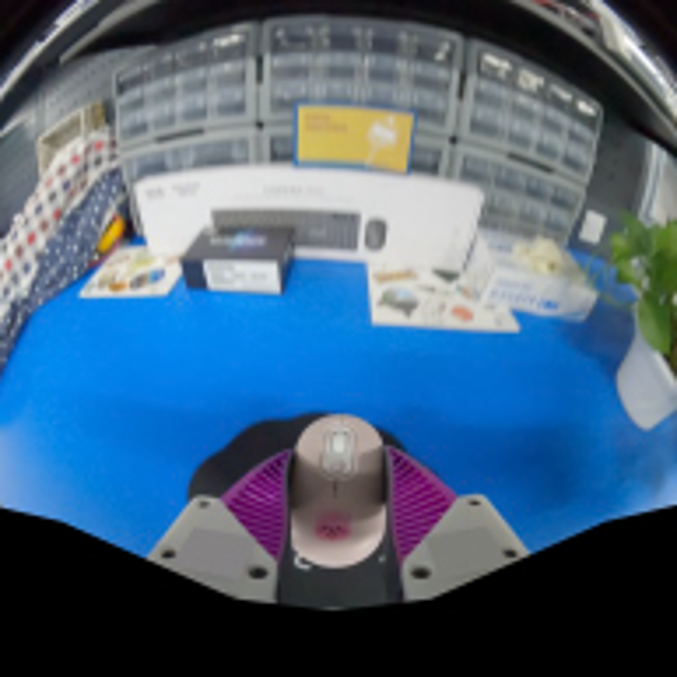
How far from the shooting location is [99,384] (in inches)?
10.96

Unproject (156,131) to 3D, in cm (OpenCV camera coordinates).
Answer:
(-31.0, -35.1, 35.8)

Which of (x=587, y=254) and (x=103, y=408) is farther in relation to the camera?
(x=587, y=254)

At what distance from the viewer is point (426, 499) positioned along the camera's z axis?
0.10m

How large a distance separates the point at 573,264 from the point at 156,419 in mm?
640

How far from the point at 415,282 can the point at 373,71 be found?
325 millimetres

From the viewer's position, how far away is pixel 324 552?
0.13 meters

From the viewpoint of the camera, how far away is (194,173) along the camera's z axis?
1.226 ft

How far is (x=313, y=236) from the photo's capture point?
0.43 metres

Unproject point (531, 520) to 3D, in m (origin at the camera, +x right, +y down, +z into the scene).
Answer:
(0.180, 0.170, 0.201)

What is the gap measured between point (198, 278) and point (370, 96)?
0.36 metres

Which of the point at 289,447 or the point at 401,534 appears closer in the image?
the point at 401,534

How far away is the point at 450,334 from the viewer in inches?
14.33

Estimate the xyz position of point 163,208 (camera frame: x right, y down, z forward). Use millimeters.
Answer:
(-281, -207, 401)

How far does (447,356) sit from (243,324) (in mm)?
244

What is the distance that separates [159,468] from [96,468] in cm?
8.1

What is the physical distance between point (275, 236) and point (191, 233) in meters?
0.16

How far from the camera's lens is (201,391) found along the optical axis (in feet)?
0.95

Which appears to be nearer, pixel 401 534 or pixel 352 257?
pixel 401 534

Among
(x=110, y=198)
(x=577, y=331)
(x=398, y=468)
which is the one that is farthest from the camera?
(x=110, y=198)

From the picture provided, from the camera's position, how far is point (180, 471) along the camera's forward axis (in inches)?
8.97

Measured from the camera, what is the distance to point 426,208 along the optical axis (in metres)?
0.39

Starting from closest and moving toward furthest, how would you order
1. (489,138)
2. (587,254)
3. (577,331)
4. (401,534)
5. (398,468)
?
(401,534), (398,468), (489,138), (577,331), (587,254)
